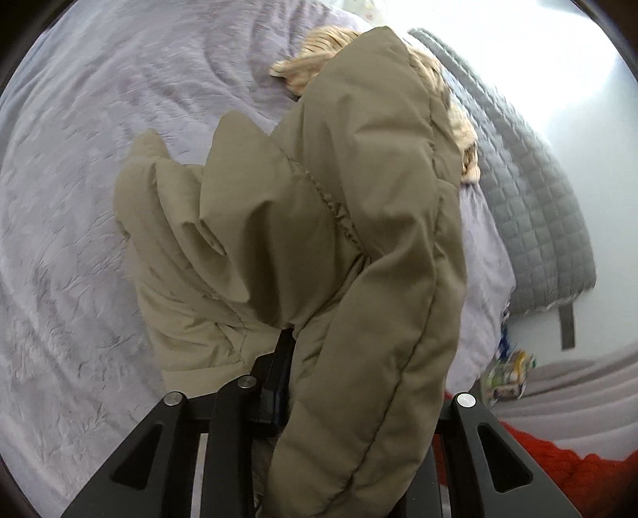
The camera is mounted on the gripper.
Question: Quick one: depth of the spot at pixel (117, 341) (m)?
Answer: Its depth is about 0.173 meters.

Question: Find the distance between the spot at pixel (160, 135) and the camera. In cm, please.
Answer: Depth: 29.0 centimeters.

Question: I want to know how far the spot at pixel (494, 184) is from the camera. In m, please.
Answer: Depth: 0.760 meters.

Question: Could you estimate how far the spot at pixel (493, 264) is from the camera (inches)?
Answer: I'd estimate 25.9 inches.

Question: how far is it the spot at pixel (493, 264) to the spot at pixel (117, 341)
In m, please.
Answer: It's about 0.906 meters.

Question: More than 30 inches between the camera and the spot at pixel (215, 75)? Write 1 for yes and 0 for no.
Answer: 0

